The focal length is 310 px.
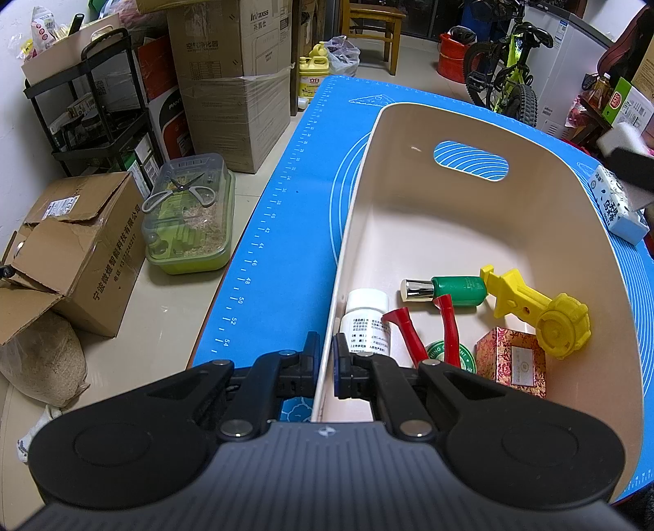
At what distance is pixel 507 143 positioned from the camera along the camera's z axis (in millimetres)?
239

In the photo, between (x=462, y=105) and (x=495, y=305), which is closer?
(x=495, y=305)

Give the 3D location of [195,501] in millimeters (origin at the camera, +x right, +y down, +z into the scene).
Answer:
(-23, 40, 37)

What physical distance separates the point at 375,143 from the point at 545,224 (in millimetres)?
196

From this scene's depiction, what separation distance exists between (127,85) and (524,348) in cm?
104.2

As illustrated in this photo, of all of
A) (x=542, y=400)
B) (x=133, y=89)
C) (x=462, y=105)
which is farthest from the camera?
(x=133, y=89)

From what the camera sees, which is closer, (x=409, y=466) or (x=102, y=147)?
(x=409, y=466)

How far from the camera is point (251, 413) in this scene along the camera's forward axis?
0.211 feet

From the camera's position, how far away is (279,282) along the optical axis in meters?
0.27

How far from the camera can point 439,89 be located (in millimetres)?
1585

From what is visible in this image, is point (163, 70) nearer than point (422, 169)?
No

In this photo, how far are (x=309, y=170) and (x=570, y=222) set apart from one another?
292mm

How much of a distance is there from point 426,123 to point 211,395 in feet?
0.88

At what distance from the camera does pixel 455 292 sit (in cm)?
24.1

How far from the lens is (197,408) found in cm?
6.3

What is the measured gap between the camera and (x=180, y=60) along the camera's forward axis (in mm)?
668

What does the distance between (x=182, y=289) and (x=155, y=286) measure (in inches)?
3.49

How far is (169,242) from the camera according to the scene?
2.322 ft

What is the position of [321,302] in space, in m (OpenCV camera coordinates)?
(-0.007, 0.029, 0.258)

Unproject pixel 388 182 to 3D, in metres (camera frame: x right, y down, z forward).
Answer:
(0.059, -0.086, 0.293)

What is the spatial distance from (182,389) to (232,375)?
0.059 ft

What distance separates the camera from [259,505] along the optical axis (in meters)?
0.04

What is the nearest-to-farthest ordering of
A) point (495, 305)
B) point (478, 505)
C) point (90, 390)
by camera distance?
point (478, 505)
point (495, 305)
point (90, 390)
